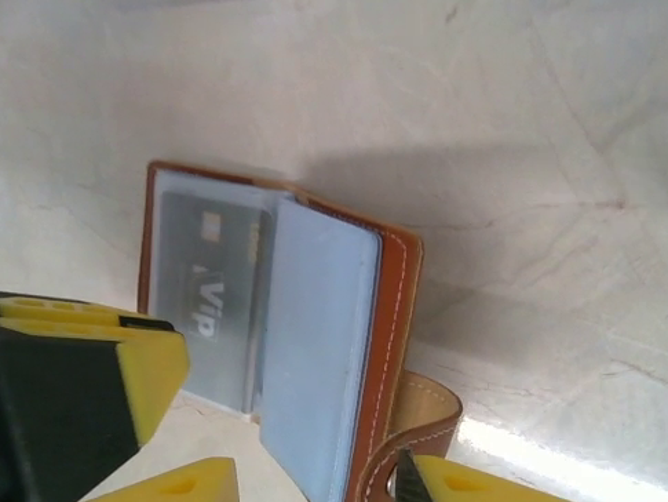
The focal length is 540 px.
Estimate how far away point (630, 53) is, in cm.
14.2
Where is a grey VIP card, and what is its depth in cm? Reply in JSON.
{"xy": [211, 237], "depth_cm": 21.8}
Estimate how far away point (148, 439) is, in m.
0.171
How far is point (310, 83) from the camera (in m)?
0.197
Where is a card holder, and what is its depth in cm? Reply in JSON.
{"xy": [321, 378], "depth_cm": 16.8}
